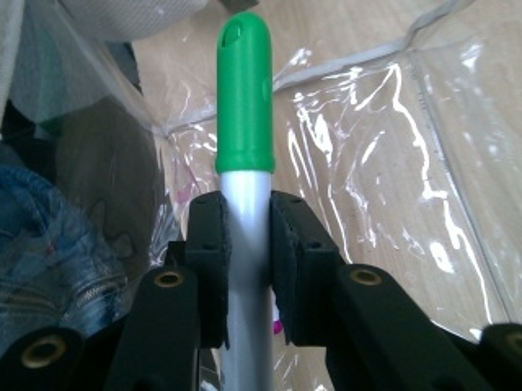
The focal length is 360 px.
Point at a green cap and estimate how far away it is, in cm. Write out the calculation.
Pixel: (245, 90)
Endpoints: (217, 92), (271, 92)
Span in pixels = 271 − 217 = 54 px
Actual span ≈ 1.7 cm
Depth = focal length × actual span / span in pixels = 360 × 1.7 / 54 = 11.3 cm
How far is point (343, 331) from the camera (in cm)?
7.0
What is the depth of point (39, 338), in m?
0.06
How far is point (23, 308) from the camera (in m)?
0.25
